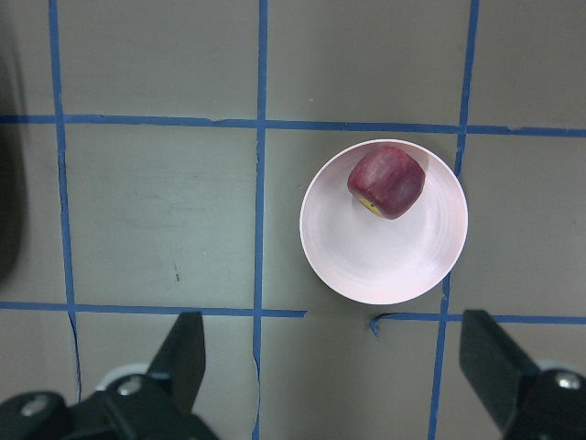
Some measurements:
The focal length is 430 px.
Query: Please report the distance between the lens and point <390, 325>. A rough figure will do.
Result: 55 cm
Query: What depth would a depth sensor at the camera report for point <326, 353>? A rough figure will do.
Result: 56 cm
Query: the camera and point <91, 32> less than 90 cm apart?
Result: Yes
